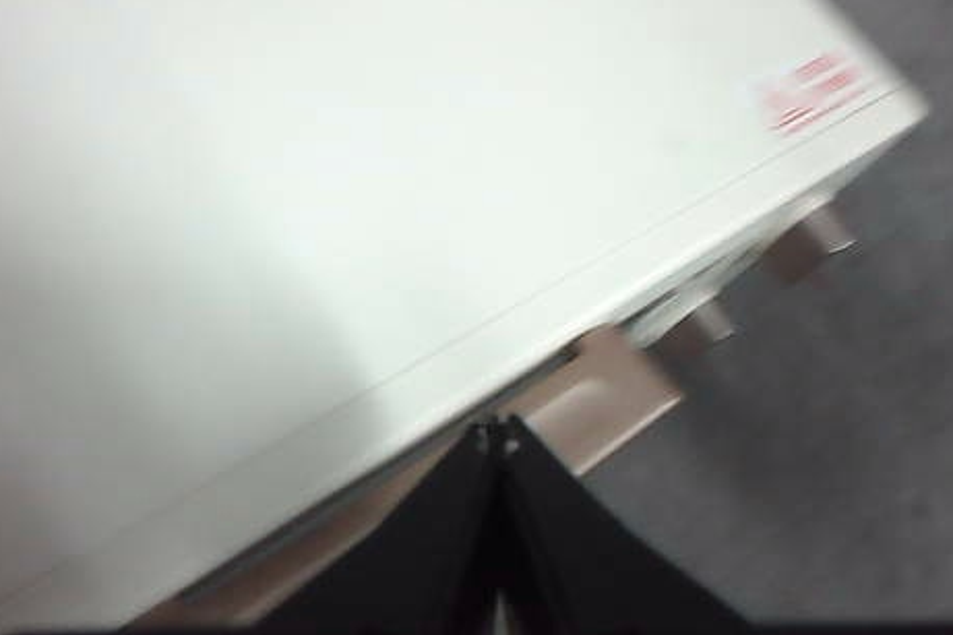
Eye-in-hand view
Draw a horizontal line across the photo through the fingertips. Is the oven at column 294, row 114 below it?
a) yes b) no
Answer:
b)
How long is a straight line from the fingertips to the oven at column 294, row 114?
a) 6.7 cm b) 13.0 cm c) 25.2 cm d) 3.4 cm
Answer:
b)
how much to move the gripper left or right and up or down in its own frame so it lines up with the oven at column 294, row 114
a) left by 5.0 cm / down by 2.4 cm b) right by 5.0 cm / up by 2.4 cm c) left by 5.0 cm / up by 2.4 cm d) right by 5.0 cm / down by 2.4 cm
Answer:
c)
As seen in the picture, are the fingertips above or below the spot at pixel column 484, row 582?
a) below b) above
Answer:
b)
